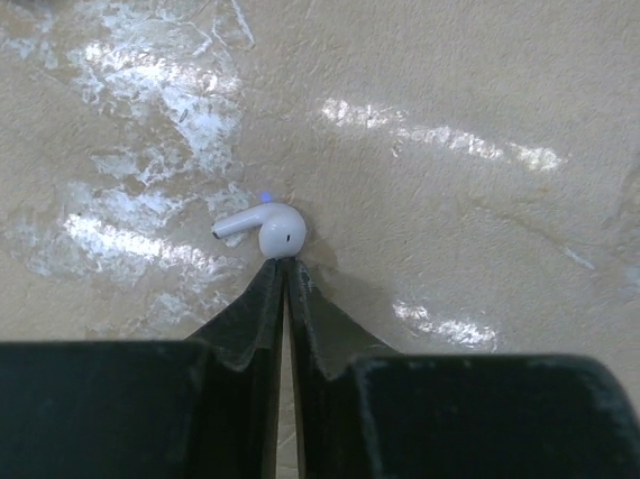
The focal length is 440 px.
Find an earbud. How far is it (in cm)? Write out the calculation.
Location: (282, 235)
Endpoints: (235, 215), (303, 240)
Apparent size = √((303 - 235)² + (240 - 215)²) = 72 px
Actual size ≈ 2.5 cm
Distance from the camera = focal length · actual size / apparent size = 440 · 2.5 / 72 = 15.3 cm
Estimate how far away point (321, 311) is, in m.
0.097
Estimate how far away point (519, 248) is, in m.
0.143
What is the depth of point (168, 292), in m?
0.159
